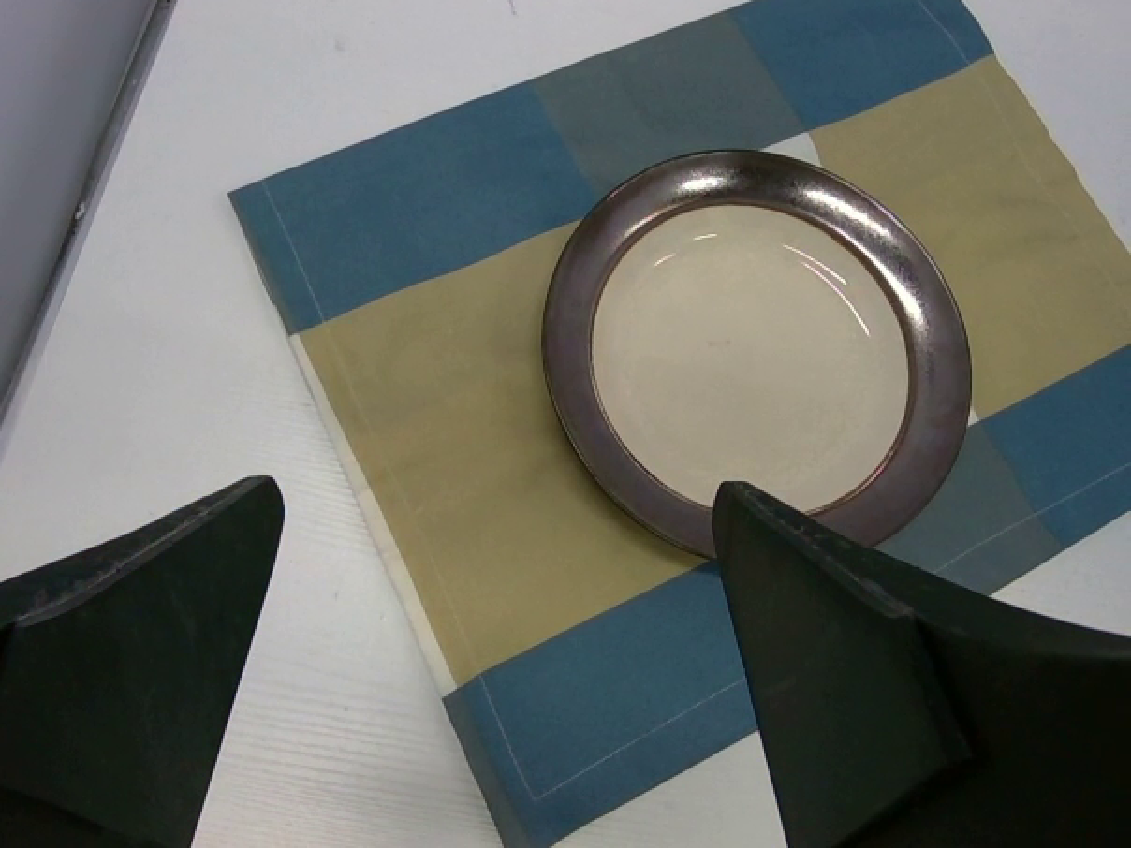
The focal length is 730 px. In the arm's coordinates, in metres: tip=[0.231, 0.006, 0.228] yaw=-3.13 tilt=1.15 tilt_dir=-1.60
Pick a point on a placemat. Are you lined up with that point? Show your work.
Placemat: pixel (420, 399)
Going straight down, the gripper lands at: (474, 561)
Gap right in the picture ≈ -0.029 m
Gap up in the picture ≈ 0.080 m
Picture right, in the arm's axes = (cos(yaw), sin(yaw)) = (cos(-3.13), sin(-3.13)) = (-1.000, -0.012)
Picture up, in the arm's axes = (-sin(yaw), cos(yaw)) = (0.012, -1.000)
Move = gap right × picture right + gap up × picture up = -0.029 × (-1.000, -0.012) + 0.080 × (0.012, -1.000) = (0.030, -0.080) m
New position = tip + move = (0.231, 0.006) + (0.030, -0.080) = (0.261, -0.074) m
Distance to move = √(0.030² + (-0.080)²) = 0.085 m
Lined up (within 0.02 m)? 0.085 ≥ 0.02, so no
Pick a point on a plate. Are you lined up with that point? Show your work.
Plate: pixel (579, 350)
Going straight down, the gripper lands at: (474, 561)
Gap right in the picture ≈ 0.050 m
Gap up in the picture ≈ 0.102 m
Picture right, in the arm's axes = (cos(yaw), sin(yaw)) = (cos(-3.13), sin(-3.13)) = (-1.000, -0.012)
Picture up, in the arm's axes = (-sin(yaw), cos(yaw)) = (0.012, -1.000)
Move = gap right × picture right + gap up × picture up = 0.050 × (-1.000, -0.012) + 0.102 × (0.012, -1.000) = (-0.049, -0.103) m
New position = tip + move = (0.231, 0.006) + (-0.049, -0.103) = (0.182, -0.097) m
Distance to move = √((-0.049)² + (-0.103)²) = 0.114 m
Lined up (within 0.02 m)? 0.114 ≥ 0.02, so no
